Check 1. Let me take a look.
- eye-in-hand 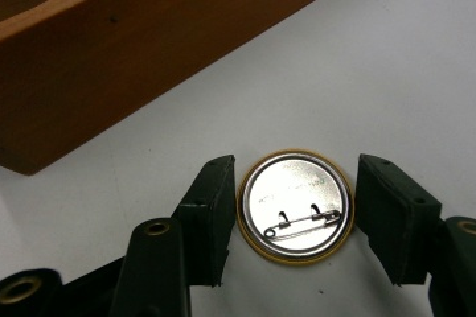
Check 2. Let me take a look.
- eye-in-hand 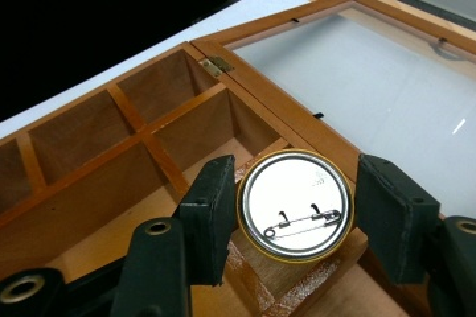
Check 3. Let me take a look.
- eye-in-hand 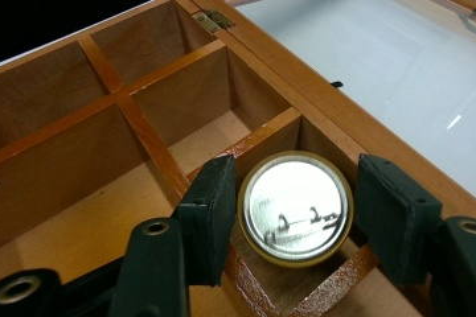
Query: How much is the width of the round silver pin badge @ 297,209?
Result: 3.7 cm
